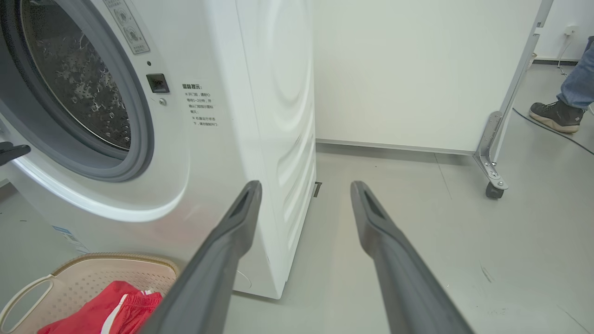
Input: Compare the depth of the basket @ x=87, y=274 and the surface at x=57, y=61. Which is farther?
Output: That's the basket @ x=87, y=274.
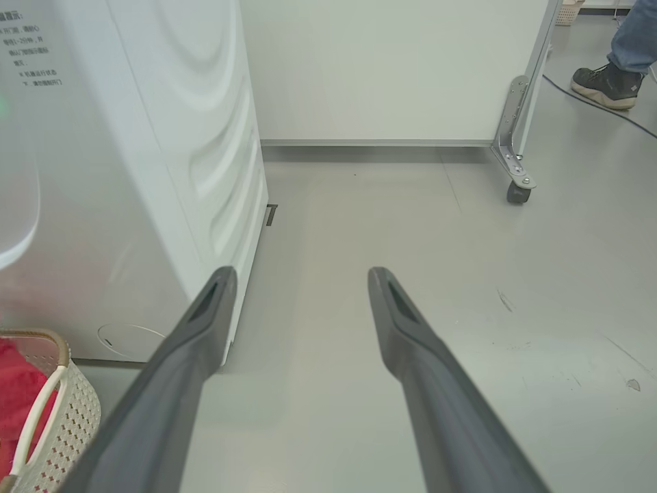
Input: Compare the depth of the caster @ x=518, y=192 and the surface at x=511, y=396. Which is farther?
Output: That's the caster @ x=518, y=192.
